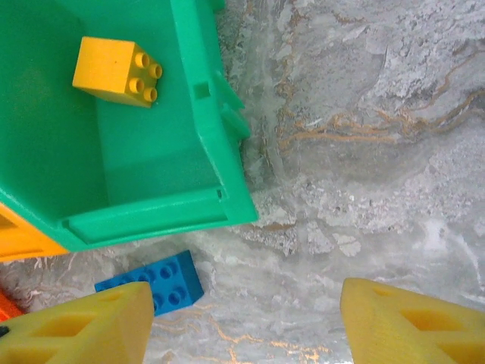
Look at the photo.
Need to know: does aligning with the yellow brick located at (113, 70) require a leftward move of the jaws? Answer yes or no. Answer: yes
you're the gripper. is the green bin located at (151, 220) less than 8 inches from your fingertips? Answer yes or no. Answer: yes
up or down, end-effector frame, gripper line to the yellow brick located at (113, 70), how far
In inches, please. Leave out the unit. Positive means down. Answer: -2.3
Tell me the along-axis distance from the gripper's tips to the yellow brick located at (113, 70). In inches, please. Leave out the unit. Answer: 4.8
